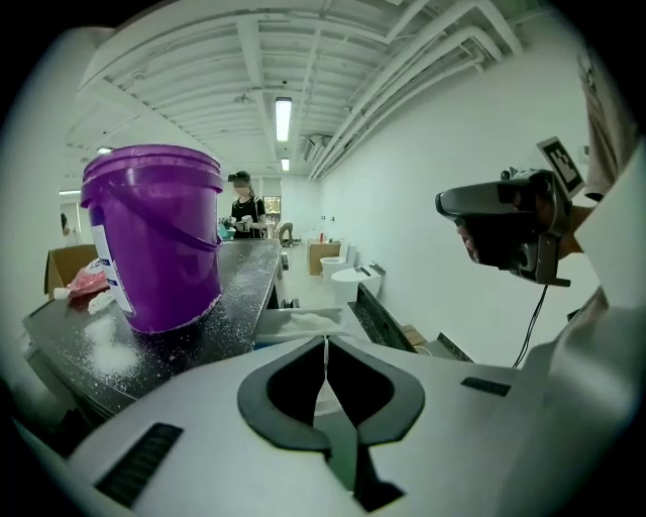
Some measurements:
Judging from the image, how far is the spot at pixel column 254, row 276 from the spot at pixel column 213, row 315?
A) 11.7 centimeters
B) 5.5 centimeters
A
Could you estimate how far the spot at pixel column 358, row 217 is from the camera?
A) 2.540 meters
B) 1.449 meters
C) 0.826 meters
A
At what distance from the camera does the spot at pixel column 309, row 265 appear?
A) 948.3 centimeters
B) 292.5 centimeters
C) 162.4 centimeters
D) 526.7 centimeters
B
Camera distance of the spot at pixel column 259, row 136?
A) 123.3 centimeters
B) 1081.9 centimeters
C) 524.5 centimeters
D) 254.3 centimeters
D
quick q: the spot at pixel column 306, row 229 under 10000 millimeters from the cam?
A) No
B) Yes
B
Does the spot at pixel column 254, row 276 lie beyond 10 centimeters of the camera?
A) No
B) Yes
B
